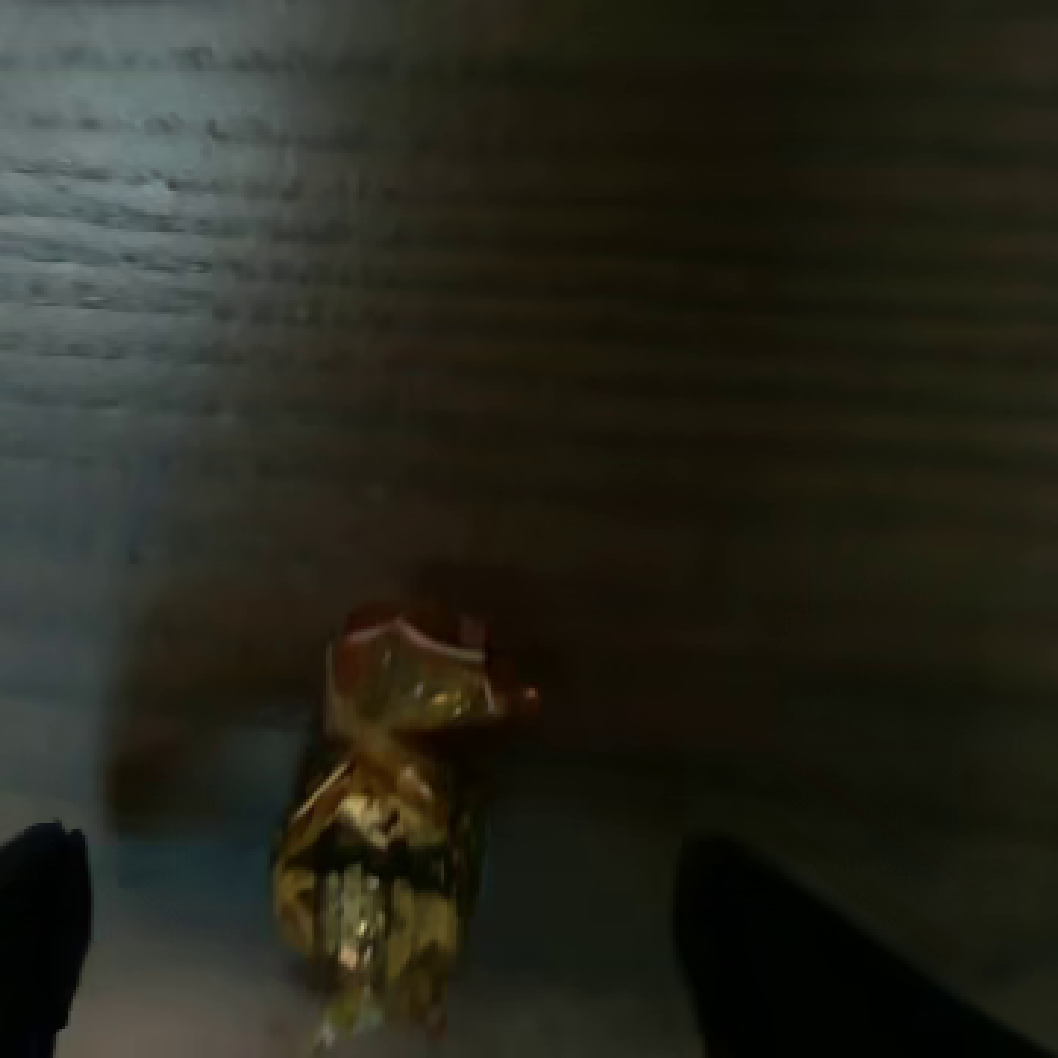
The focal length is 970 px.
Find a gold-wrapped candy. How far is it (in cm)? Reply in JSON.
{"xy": [383, 839], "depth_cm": 9.1}
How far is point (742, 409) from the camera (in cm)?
8.9
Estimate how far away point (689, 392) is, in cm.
8.8
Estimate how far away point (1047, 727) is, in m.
0.098
